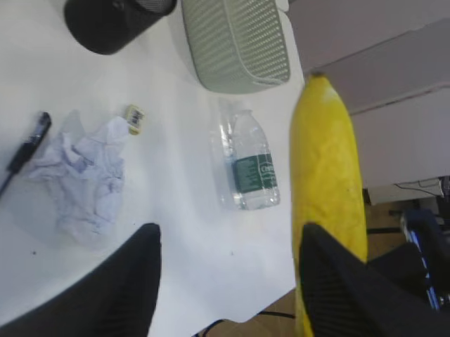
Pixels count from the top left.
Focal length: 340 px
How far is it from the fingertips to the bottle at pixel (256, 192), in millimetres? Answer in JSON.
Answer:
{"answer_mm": 393}
